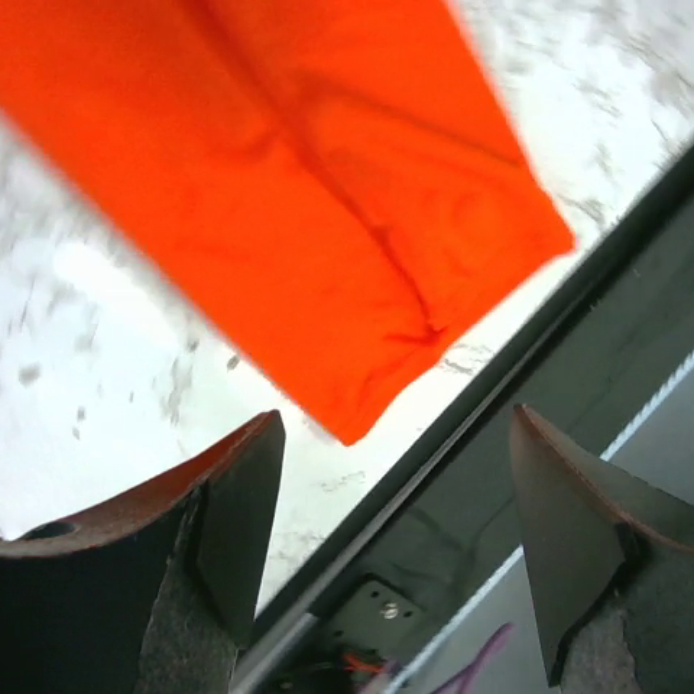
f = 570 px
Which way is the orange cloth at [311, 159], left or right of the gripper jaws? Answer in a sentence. For alignment with the orange cloth, the direction of travel is left.
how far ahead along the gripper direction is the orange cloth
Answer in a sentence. The fingertips would come level with the orange cloth after a forward move of 19.0 cm.
